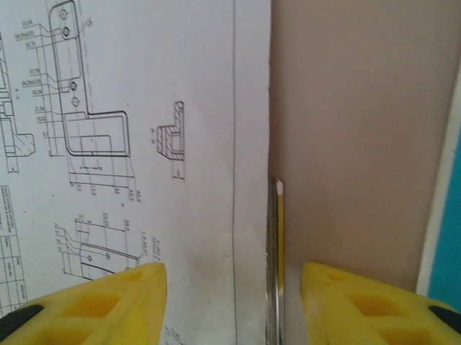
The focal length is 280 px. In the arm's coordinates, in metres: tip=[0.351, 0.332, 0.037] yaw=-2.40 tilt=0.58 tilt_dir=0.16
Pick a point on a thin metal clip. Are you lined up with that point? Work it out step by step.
Thin metal clip: at (274, 259)
Going straight down, the gripper lands at: (250, 261)
Offset right in the image ~ 0.010 m
Offset up in the image ~ 0.002 m
Image right, in the arm's axes = (cos(yaw), sin(yaw)) = (cos(-2.40), sin(-2.40)) = (-0.737, -0.675)
Image up, in the arm's axes = (-sin(yaw), cos(yaw)) = (0.675, -0.737)
Move = offset right * image right + offset up * image up = 0.010 * (-0.737, -0.675) + 0.002 * (0.675, -0.737) = (-0.006, -0.008) m
Target = tip + move = (0.351, 0.332) + (-0.006, -0.008) = (0.345, 0.324) m
Distance to move = sqrt((-0.006)**2 + (-0.008)**2) = 0.010 m
Lined up (within 0.02 m)? 0.010 < 0.02, so yes
